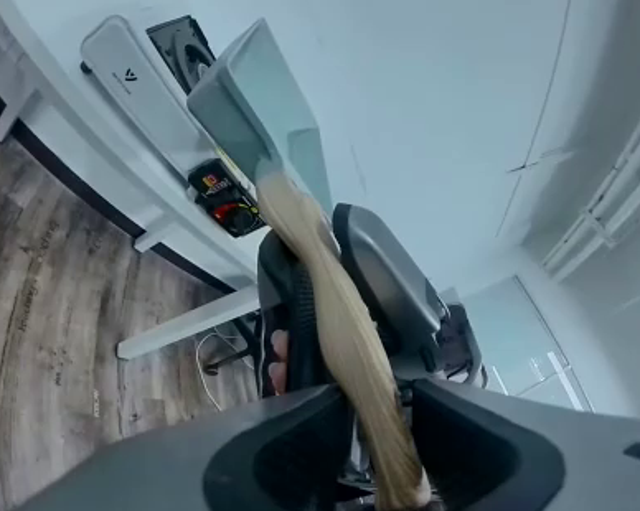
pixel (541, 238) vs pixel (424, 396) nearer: pixel (424, 396)
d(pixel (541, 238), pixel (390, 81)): 268.2 cm
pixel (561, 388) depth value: 153.3 cm
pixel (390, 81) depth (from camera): 76.9 cm
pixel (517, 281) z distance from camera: 217.4 cm
